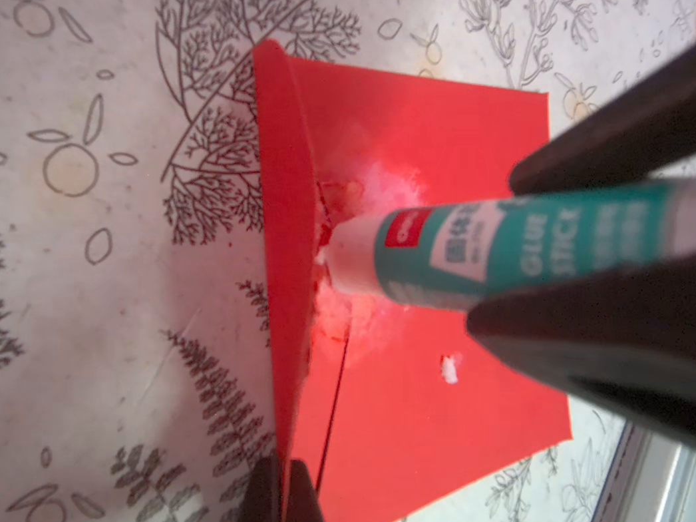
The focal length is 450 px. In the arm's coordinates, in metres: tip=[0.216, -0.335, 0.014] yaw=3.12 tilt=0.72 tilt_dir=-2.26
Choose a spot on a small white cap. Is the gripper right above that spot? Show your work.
Small white cap: at (341, 254)
Spot straight below the gripper: (284, 466)
Error right in the image ≈ 0.008 m
Error up in the image ≈ 0.044 m
Image right, in the arm's axes = (cos(yaw), sin(yaw)) = (cos(3.12), sin(3.12)) = (-1.000, 0.022)
Image up, in the arm's axes = (-sin(yaw), cos(yaw)) = (-0.022, -1.000)
Move = error right × image right + error up × image up = 0.008 × (-1.000, 0.022) + 0.044 × (-0.022, -1.000) = (-0.009, -0.044) m
New position = tip + move = (0.216, -0.335) + (-0.009, -0.044) = (0.207, -0.379) m
Length of the move = √((-0.009)² + (-0.044)²) = 0.045 m
Lined up (within 0.02 m)? 0.045 ≥ 0.02, so no
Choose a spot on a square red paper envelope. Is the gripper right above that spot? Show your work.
Square red paper envelope: at (372, 141)
Spot straight below the gripper: (284, 466)
Error right in the image ≈ 0.022 m
Error up in the image ≈ 0.071 m
Image right, in the arm's axes = (cos(yaw), sin(yaw)) = (cos(3.12), sin(3.12)) = (-1.000, 0.022)
Image up, in the arm's axes = (-sin(yaw), cos(yaw)) = (-0.022, -1.000)
Move = error right × image right + error up × image up = 0.022 × (-1.000, 0.022) + 0.071 × (-0.022, -1.000) = (-0.024, -0.071) m
New position = tip + move = (0.216, -0.335) + (-0.024, -0.071) = (0.192, -0.406) m
Length of the move = √((-0.024)² + (-0.071)²) = 0.075 m
Lined up (within 0.02 m)? 0.075 ≥ 0.02, so no
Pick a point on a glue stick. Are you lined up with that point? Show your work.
Glue stick: at (438, 258)
Spot straight below the gripper: (284, 466)
Error right in the image ≈ 0.008 m
Error up in the image ≈ 0.043 m
Image right, in the arm's axes = (cos(yaw), sin(yaw)) = (cos(3.12), sin(3.12)) = (-1.000, 0.022)
Image up, in the arm's axes = (-sin(yaw), cos(yaw)) = (-0.022, -1.000)
Move = error right × image right + error up × image up = 0.008 × (-1.000, 0.022) + 0.043 × (-0.022, -1.000) = (-0.009, -0.043) m
New position = tip + move = (0.216, -0.335) + (-0.009, -0.043) = (0.207, -0.378) m
Length of the move = √((-0.009)² + (-0.043)²) = 0.044 m
Lined up (within 0.02 m)? 0.044 ≥ 0.02, so no
